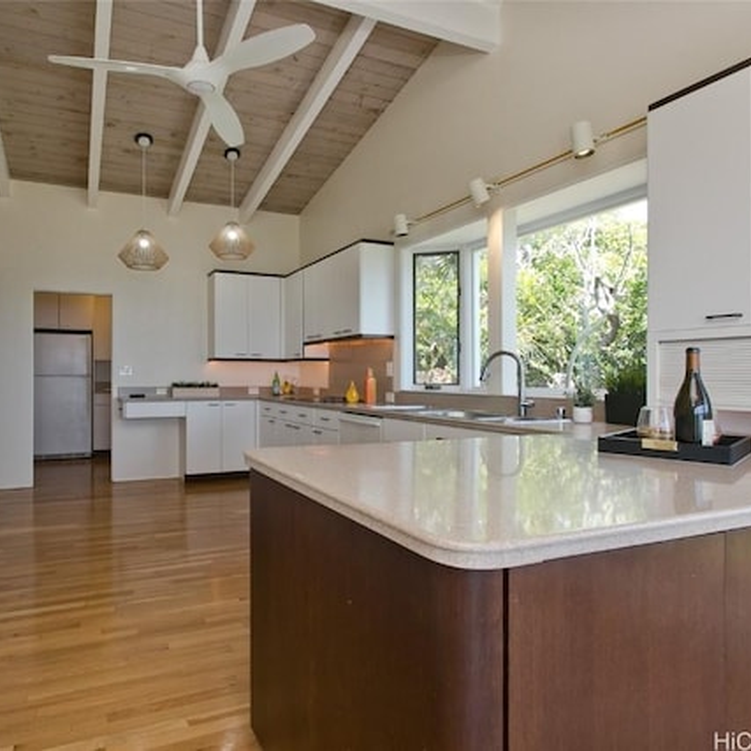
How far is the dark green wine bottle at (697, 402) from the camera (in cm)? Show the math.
Edge pixels: (688, 347), (696, 444)
Physical span ~ 26.5 cm
Span in pixels = sqrt((696 - 688)**2 + (444 - 347)**2) = 97 px
Focal length ~ 550 px
Depth = focal length * physical span / span in pixels = 550 * 26.5 / 97 = 150.3 cm
